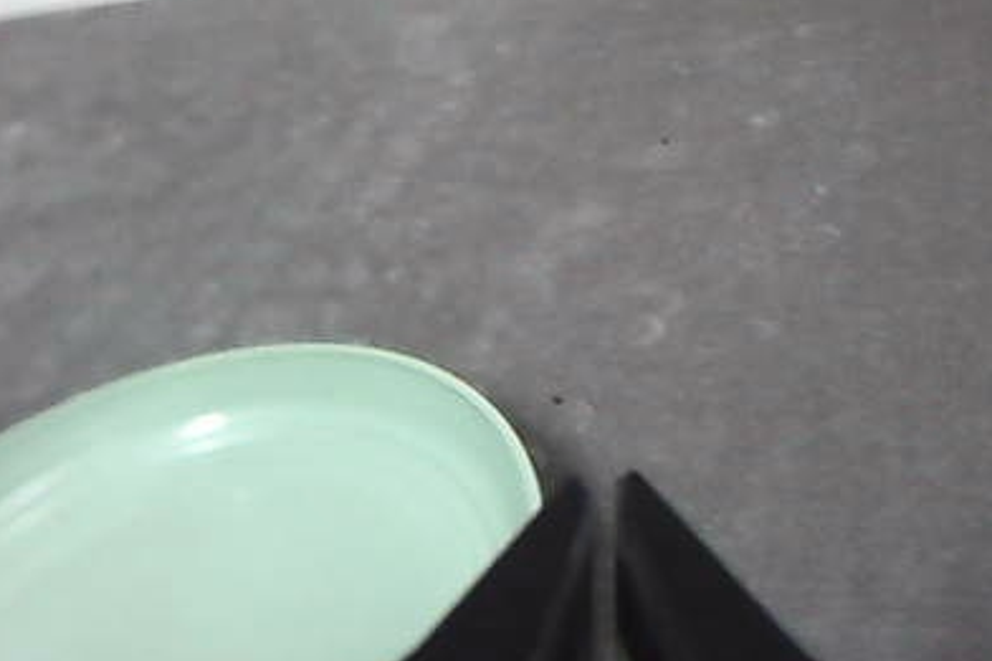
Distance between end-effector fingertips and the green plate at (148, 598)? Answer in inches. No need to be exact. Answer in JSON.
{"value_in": 9}
